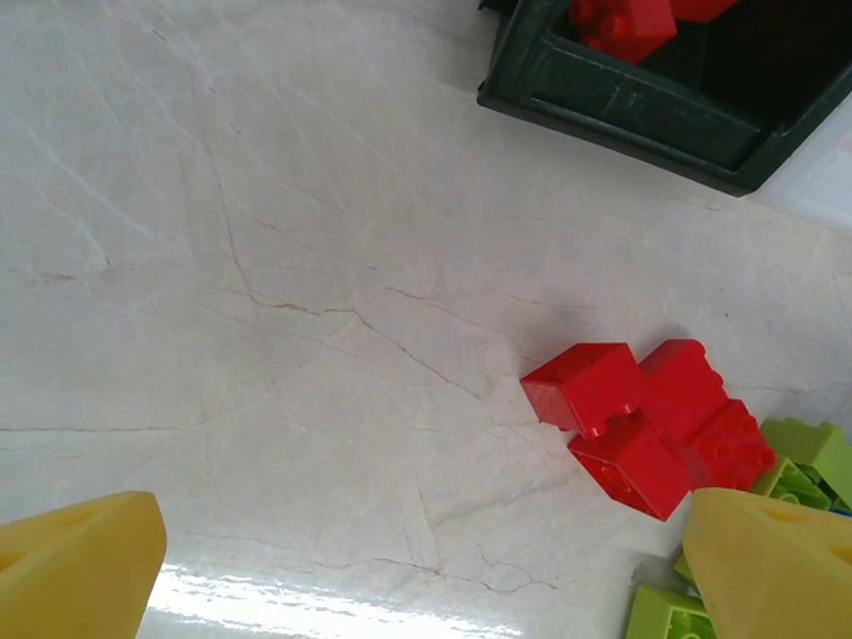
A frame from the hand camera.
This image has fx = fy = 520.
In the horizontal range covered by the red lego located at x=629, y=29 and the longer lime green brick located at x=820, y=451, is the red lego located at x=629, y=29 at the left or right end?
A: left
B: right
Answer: A
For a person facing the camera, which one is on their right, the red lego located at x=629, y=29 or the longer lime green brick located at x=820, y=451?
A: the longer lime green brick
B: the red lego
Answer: B
